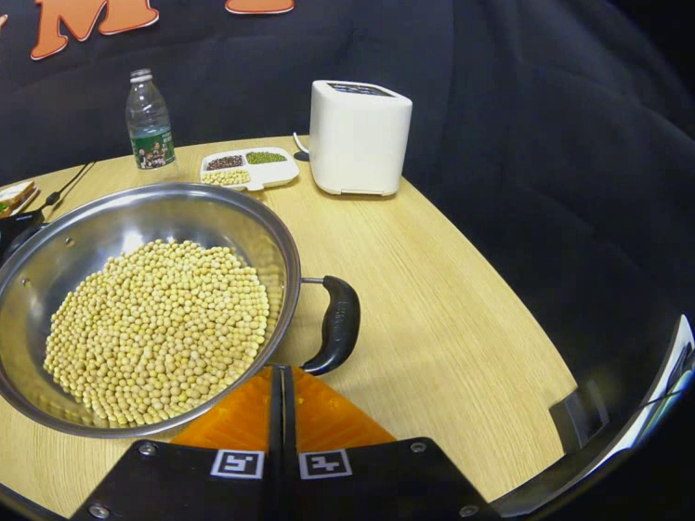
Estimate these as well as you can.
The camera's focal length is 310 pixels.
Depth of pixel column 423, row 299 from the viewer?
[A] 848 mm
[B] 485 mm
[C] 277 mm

[C] 277 mm

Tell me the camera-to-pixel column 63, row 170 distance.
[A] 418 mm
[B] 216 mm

[A] 418 mm

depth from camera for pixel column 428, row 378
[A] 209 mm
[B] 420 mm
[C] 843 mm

[A] 209 mm

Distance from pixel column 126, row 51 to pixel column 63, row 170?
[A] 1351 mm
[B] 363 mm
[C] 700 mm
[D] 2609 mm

[B] 363 mm

